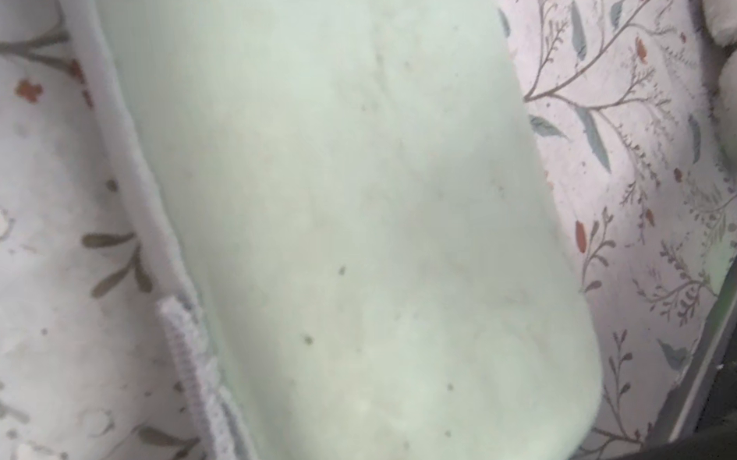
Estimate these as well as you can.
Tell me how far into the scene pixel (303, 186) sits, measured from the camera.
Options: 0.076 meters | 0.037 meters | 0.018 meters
0.076 meters
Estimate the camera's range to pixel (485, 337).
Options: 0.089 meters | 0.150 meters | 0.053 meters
0.089 meters
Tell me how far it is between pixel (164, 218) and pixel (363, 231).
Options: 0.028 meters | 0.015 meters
0.028 meters
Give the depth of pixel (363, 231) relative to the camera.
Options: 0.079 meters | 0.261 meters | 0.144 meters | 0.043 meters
0.079 meters
